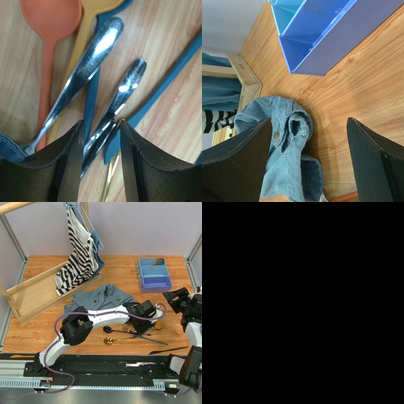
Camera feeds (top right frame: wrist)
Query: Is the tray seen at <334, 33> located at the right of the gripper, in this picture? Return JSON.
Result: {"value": true}
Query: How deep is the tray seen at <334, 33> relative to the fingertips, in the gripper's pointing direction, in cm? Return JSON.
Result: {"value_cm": 13.1}
